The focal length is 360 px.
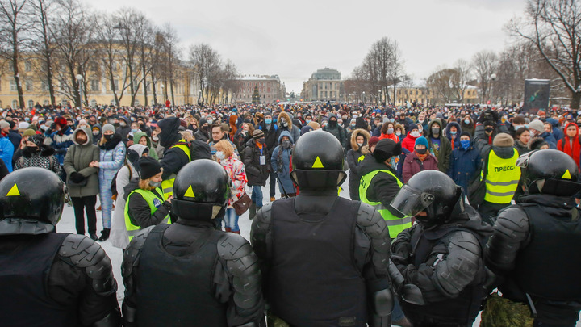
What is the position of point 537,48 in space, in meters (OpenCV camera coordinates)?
(20.93, -9.80, 30.34)

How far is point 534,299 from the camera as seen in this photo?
233 centimetres

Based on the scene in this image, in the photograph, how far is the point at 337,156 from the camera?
2.08 metres

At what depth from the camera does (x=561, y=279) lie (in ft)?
7.31

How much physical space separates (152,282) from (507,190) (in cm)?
501

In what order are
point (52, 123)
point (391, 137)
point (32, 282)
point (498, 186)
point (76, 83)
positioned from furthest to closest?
point (76, 83) > point (52, 123) > point (391, 137) > point (498, 186) > point (32, 282)

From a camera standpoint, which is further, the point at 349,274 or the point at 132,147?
the point at 132,147

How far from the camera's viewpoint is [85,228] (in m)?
6.34

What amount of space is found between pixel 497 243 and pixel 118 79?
68011 mm

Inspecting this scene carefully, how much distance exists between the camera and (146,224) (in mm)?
3633

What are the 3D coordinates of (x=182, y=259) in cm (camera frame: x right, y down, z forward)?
(-54, 48, 178)

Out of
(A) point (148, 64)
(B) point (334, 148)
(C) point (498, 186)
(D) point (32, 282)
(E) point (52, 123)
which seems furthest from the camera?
(A) point (148, 64)

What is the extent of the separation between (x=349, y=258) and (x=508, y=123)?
13.2m

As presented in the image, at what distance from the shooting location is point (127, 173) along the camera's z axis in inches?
186

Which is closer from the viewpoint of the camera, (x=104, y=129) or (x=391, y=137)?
(x=104, y=129)

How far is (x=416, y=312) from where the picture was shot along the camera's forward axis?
2.27 m

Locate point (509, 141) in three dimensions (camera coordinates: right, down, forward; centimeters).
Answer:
(307, -31, 501)

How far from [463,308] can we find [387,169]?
6.07ft

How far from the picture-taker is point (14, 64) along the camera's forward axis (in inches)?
1032

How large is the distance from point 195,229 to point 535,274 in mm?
2132

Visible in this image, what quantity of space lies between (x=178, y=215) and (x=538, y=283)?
2273 mm

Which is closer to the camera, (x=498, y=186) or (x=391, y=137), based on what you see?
(x=498, y=186)

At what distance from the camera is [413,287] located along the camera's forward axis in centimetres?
213
